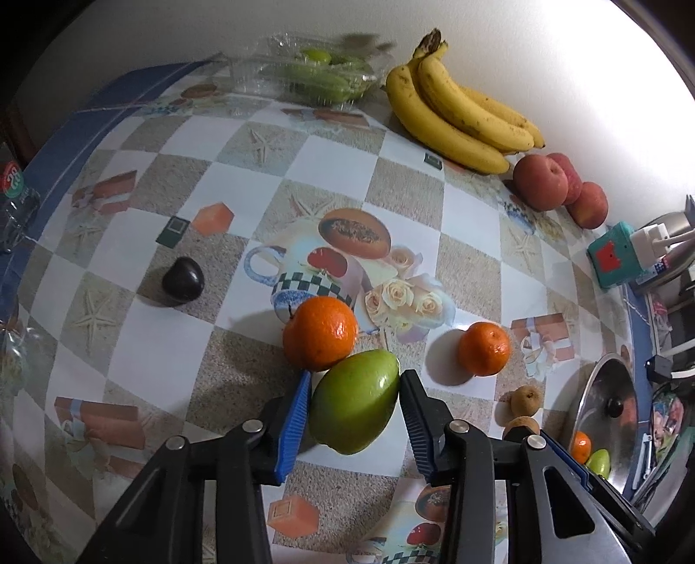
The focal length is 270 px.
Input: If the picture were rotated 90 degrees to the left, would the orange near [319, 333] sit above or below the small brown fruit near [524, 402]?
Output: Below.
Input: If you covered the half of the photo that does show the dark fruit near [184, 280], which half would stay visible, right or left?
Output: Right.
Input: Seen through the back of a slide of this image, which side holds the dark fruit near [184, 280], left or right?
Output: Right.
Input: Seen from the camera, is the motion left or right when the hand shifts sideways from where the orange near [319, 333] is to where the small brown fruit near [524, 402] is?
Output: Right.
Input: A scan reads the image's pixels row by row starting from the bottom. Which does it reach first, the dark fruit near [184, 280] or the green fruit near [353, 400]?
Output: The green fruit.
